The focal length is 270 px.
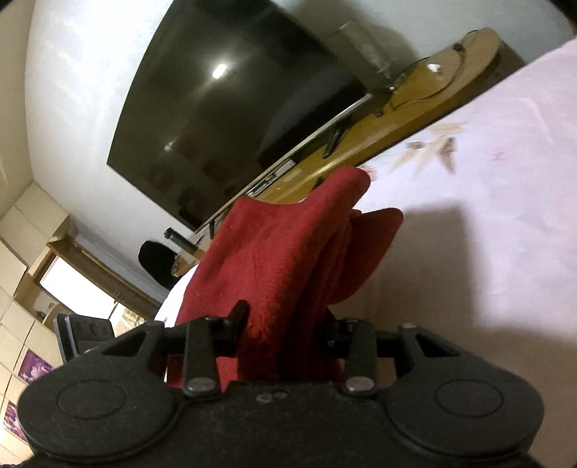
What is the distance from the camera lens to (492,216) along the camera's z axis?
17.0cm

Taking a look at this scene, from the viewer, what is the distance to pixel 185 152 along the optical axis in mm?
1075

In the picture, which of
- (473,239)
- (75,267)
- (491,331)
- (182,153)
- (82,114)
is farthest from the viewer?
(75,267)

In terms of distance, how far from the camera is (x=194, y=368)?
6.2 cm

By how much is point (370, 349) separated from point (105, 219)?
2.974m

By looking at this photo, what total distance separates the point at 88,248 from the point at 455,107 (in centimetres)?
405.5

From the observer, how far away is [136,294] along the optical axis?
10.668 feet

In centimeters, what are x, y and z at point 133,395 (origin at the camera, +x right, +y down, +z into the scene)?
(-3.3, 3.5, 4.7)

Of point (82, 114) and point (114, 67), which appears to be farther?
point (82, 114)

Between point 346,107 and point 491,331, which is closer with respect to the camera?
point 491,331

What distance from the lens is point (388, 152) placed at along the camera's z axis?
36.0 centimetres

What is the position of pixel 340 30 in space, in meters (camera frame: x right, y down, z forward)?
(0.187, -0.675, 0.637)

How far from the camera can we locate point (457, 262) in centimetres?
17.7

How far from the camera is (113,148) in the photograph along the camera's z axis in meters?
1.176

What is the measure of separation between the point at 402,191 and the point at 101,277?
3787 millimetres

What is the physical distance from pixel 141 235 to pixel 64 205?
132.9 centimetres

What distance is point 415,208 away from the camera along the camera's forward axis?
252 mm

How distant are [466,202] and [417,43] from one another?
89.6 centimetres

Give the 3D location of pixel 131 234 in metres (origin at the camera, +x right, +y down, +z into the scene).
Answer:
(-1.518, -0.090, 2.411)

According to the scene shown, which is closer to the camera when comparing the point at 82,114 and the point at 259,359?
the point at 259,359

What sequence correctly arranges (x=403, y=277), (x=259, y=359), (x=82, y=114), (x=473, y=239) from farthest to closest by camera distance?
(x=82, y=114) → (x=403, y=277) → (x=473, y=239) → (x=259, y=359)

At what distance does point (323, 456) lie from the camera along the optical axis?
3.5 cm

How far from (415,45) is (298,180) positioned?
0.696 m
